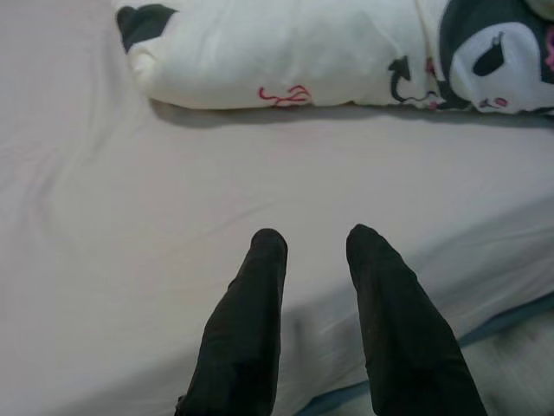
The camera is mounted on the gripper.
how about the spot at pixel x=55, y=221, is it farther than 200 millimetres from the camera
yep
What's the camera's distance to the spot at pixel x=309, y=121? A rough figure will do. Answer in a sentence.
Seen from the camera, the spot at pixel x=309, y=121 lies at a depth of 336 millimetres.
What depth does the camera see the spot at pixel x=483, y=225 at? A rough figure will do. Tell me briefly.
The depth at the spot at pixel x=483, y=225 is 264 millimetres.
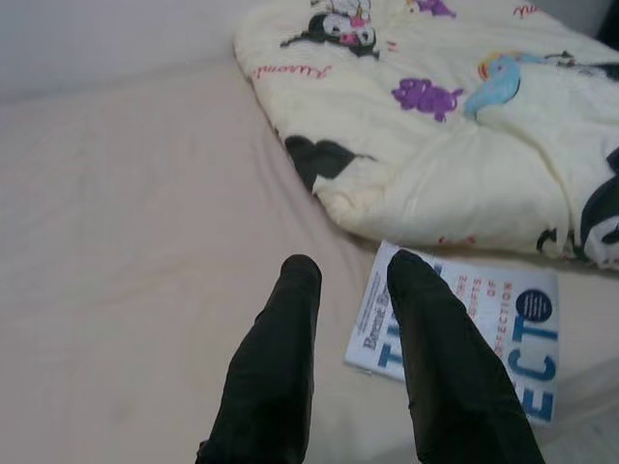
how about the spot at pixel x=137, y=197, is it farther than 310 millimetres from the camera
yep
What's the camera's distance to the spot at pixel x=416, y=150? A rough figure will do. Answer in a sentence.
Seen from the camera, the spot at pixel x=416, y=150 lies at a depth of 561 millimetres.
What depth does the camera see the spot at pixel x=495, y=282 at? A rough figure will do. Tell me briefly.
The depth at the spot at pixel x=495, y=282 is 425 millimetres.
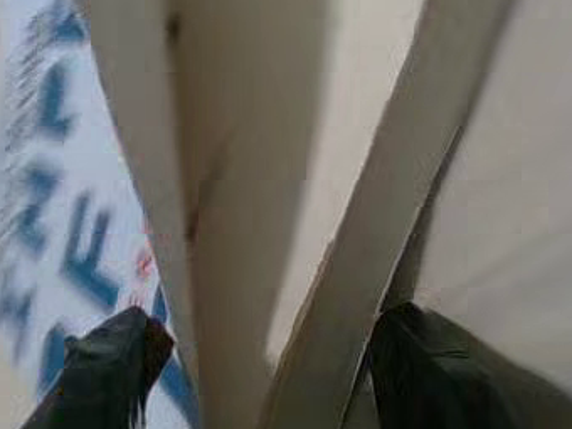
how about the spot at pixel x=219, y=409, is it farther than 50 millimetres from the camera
yep
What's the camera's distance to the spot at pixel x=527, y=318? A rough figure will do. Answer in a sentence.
Seen from the camera, the spot at pixel x=527, y=318 lies at a depth of 103 millimetres.
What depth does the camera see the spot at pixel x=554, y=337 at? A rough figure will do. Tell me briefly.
The depth at the spot at pixel x=554, y=337 is 99 millimetres.
